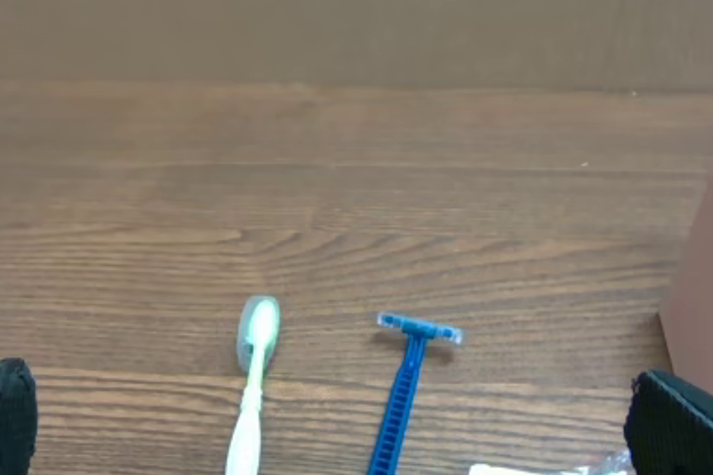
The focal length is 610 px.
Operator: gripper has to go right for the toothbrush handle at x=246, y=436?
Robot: no
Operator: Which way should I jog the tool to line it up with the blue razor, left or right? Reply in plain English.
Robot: Right, that's it.
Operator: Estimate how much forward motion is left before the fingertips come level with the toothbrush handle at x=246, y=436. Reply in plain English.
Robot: 0.111 meters ahead.
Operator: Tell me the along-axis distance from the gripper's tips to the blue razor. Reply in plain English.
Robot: Roughly 0.171 meters ahead of the tips.
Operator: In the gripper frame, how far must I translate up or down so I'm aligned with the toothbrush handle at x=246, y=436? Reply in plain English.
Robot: Roughly 0.140 meters down.
